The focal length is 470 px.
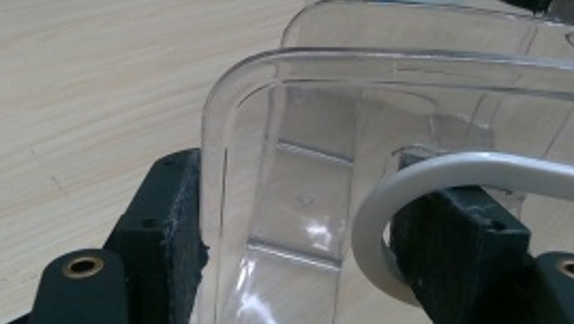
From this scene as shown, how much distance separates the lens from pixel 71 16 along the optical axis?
38.7cm

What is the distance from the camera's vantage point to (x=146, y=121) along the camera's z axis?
0.953 feet

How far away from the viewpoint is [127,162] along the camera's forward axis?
0.852 ft

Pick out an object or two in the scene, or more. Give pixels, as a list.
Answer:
- organizer [320,164]

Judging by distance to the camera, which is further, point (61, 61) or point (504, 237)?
point (61, 61)

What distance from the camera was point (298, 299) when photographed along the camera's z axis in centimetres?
20.8

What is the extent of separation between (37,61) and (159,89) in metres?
0.10

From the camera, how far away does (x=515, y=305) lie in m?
0.07

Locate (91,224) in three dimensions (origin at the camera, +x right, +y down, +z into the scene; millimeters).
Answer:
(-96, 31, 223)

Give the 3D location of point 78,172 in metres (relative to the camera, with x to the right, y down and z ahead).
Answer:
(-0.115, 0.006, 0.248)

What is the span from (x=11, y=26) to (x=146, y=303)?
1.221 feet

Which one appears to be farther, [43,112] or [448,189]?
[43,112]

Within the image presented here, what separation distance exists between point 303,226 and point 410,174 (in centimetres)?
15.7

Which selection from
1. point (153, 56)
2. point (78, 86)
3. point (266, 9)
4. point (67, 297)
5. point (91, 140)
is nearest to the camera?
point (67, 297)

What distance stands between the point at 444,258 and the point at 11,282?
0.19 meters

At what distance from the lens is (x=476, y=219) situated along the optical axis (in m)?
0.07

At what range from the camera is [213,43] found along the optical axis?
1.247ft

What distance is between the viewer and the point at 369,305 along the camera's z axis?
211 mm
